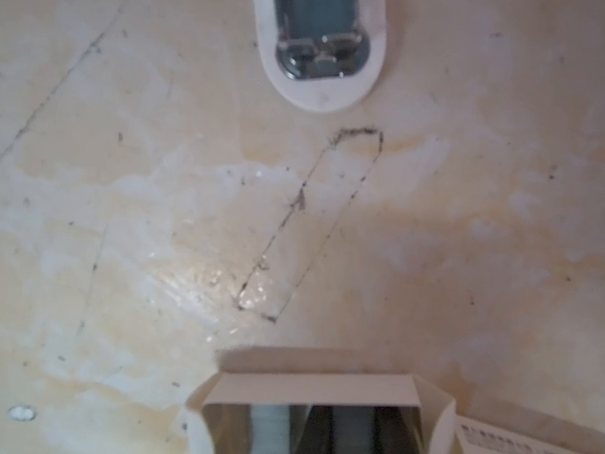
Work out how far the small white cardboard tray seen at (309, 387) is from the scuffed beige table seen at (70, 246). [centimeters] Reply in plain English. A string stretched from the small white cardboard tray seen at (309, 387) to the scuffed beige table seen at (70, 246) would measure 7.3 cm.
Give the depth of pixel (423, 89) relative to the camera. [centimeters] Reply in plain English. Measured from the camera, pixel (423, 89) is 7.7 cm away.
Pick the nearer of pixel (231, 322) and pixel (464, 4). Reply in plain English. Between pixel (464, 4) and pixel (231, 322), the nearer to the camera turns out to be pixel (464, 4).
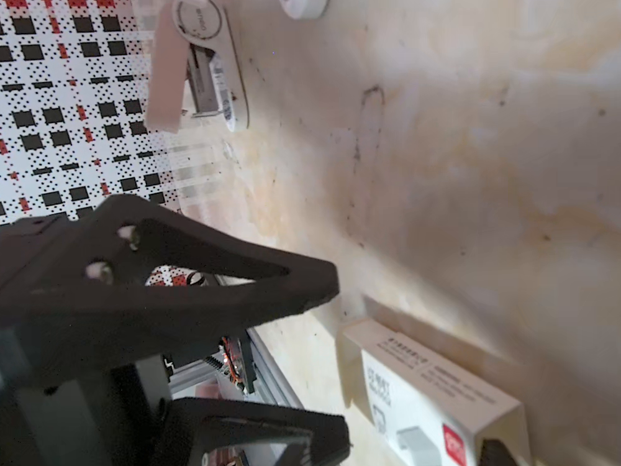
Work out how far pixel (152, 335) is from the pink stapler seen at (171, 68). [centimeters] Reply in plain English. A string stretched from pixel (152, 335) to the pink stapler seen at (171, 68) would measure 15.9 cm.
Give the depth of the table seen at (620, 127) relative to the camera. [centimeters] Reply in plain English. Measured from the camera, the table seen at (620, 127) is 5.6 cm away.
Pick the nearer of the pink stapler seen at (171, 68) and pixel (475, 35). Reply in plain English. Between pixel (475, 35) and the pink stapler seen at (171, 68), the nearer to the camera turns out to be pixel (475, 35).
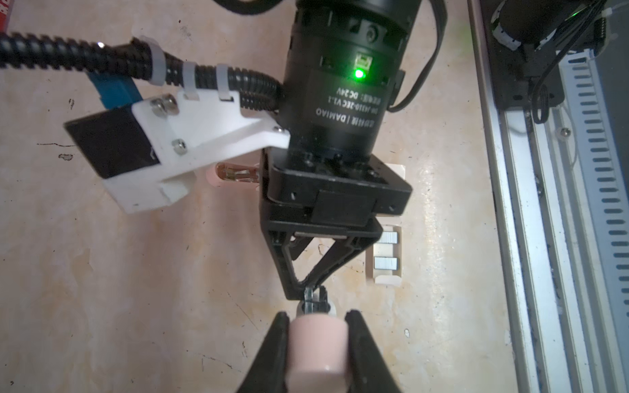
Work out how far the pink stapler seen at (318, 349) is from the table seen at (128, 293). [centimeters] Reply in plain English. A string stretched from the pink stapler seen at (318, 349) to the table seen at (128, 293) would measure 32.0 cm.
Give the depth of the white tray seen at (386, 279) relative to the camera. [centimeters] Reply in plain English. Measured from the camera, the white tray seen at (386, 279) is 24.4 cm away.
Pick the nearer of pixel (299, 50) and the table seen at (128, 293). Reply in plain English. Between the table seen at (128, 293) and pixel (299, 50), the nearer to the camera turns out to be pixel (299, 50).
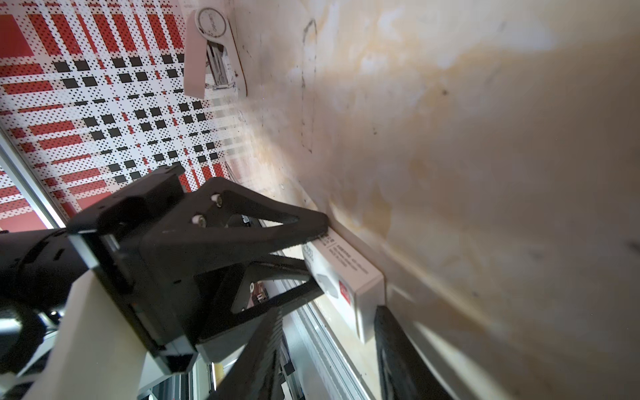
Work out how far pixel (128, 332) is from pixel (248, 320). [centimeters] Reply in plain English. A string stretched from pixel (128, 332) to pixel (248, 320) would measure 5.3 cm.
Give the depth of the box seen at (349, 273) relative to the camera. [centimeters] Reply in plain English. Measured from the camera, the box seen at (349, 273) is 9.6 cm away.
